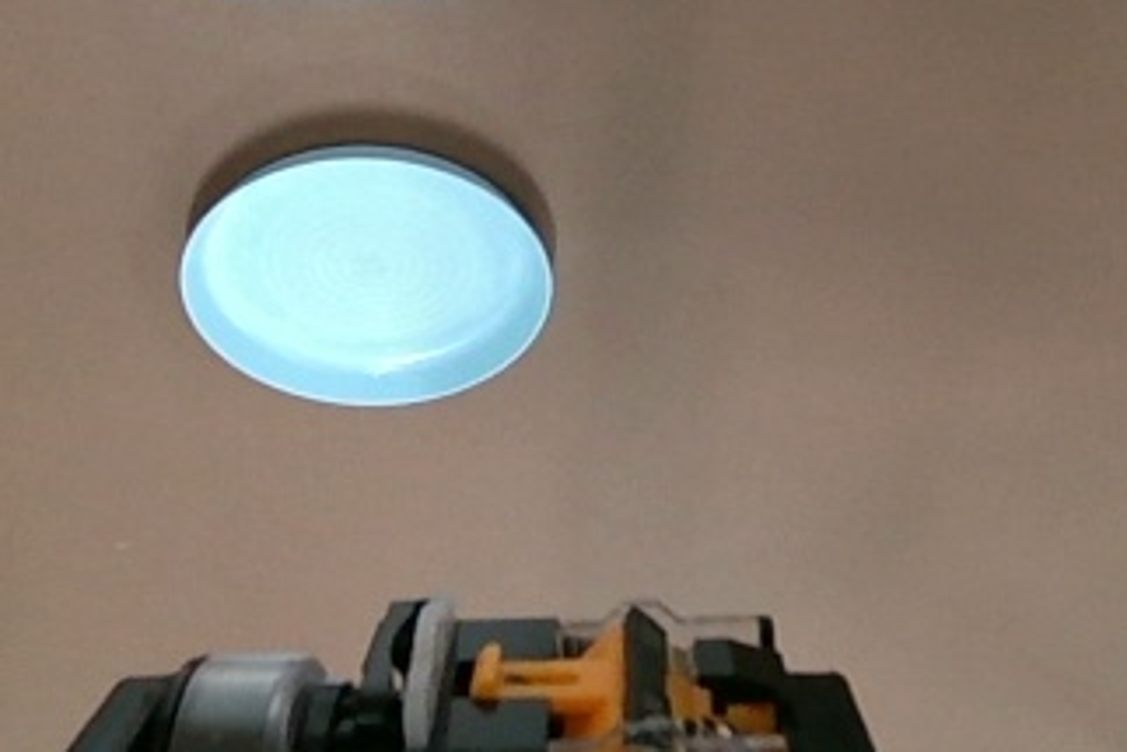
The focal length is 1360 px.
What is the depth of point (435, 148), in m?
0.653
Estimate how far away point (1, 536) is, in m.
0.865
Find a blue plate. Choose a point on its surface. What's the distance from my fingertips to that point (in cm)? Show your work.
Where the fingertips would meet: at (478, 725), depth ≈ 16.4 cm
Blue plate: at (362, 278), depth ≈ 70.2 cm
Forward = object depth − fingertip depth = 70.2 − 16.4 = 53.8 cm
Right of the fingertips ≈ -9.5 cm
Down from the fingertips ≈ -3.6 cm
Total distance = √(forward² + right² + down²) = √(53.8² + (-9.5)² + (-3.6)²) = 54.8 cm
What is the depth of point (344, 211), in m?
0.664
